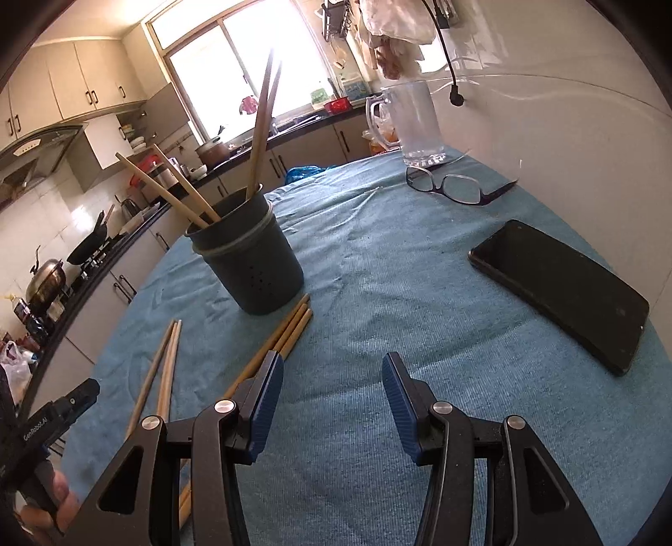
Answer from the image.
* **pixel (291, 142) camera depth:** 1.23 m.
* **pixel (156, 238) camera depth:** 1.18 m.
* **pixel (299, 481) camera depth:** 0.12 m.
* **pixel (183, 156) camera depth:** 1.65 m.
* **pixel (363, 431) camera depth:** 0.13 m.
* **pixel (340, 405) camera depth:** 0.15 m.
